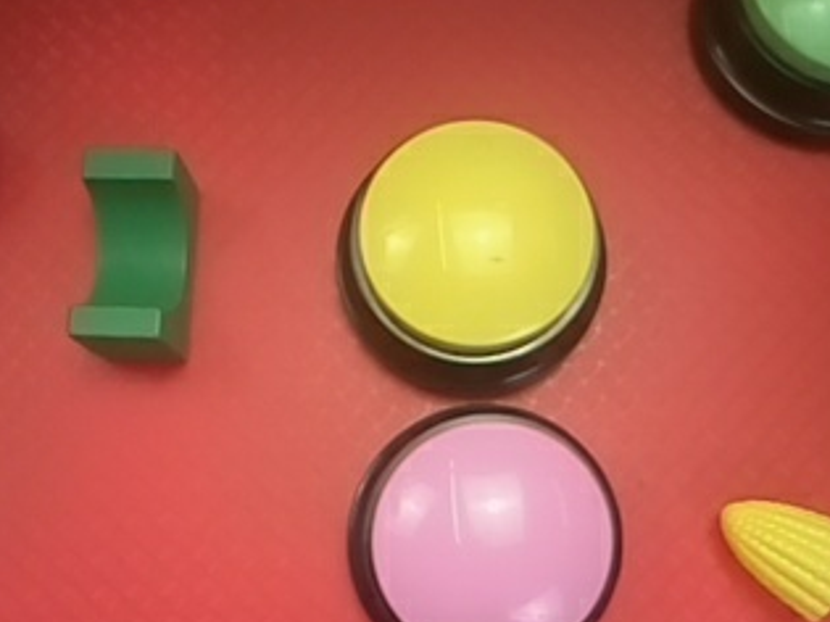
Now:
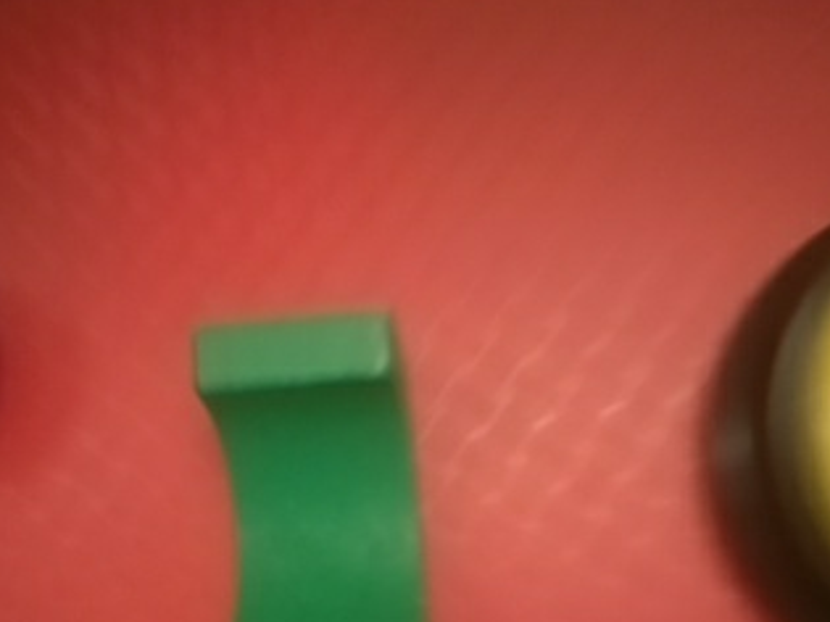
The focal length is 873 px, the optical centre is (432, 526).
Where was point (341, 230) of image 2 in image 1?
[177, 116]
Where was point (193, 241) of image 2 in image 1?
[98, 112]
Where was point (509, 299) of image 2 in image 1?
[260, 162]
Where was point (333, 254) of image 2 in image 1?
[171, 128]
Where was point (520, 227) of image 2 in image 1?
[271, 126]
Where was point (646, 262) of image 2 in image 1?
[334, 151]
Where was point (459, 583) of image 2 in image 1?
[212, 304]
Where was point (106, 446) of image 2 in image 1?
[37, 214]
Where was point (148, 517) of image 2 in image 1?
[54, 253]
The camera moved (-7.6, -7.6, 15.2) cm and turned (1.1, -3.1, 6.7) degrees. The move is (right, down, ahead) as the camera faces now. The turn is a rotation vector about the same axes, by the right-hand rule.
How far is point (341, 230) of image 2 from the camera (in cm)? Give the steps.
Match in image 1: (177, 116)
Lens distortion: too large to triangulate
Estimated depth ≈ 17.2 cm
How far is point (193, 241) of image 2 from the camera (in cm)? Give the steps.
Match in image 1: (98, 112)
Lens distortion: too large to triangulate
Estimated depth ≈ 17.3 cm
